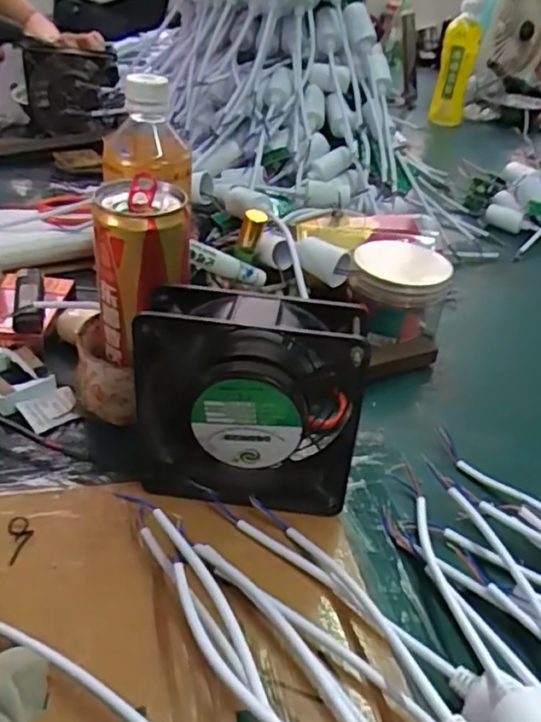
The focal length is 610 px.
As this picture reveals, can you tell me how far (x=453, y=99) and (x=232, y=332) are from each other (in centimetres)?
107.9

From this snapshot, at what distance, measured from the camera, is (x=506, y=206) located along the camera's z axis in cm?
76.8

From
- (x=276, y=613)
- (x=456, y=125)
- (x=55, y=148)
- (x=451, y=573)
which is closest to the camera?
(x=276, y=613)

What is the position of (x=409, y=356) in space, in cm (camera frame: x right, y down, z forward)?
(11.3, -0.4, 49.7)

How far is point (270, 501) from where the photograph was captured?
0.37m

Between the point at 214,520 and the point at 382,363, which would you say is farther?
the point at 382,363

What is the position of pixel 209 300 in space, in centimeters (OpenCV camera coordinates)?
(-3.3, -3.3, 33.6)

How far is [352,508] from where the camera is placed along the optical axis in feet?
1.23

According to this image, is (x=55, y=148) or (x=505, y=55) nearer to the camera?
(x=55, y=148)

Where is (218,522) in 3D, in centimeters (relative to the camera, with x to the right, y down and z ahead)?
(-3.0, 9.3, 35.1)

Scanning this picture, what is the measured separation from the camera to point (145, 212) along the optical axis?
35.5cm

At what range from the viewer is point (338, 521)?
1.171 feet

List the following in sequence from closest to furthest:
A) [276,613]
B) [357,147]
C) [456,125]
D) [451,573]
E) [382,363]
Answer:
[276,613], [451,573], [382,363], [357,147], [456,125]

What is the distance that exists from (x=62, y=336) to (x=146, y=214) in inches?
6.83

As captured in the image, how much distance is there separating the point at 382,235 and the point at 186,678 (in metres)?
0.41

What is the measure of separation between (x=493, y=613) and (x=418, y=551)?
48 millimetres

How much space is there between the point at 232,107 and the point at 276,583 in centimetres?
48.4

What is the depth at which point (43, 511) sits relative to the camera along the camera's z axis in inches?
13.64

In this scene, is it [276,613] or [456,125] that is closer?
[276,613]

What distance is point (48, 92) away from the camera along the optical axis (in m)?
0.89

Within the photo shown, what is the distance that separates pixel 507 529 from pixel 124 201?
299 millimetres

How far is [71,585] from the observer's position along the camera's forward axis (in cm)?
31.3

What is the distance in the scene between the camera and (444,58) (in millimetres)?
1178
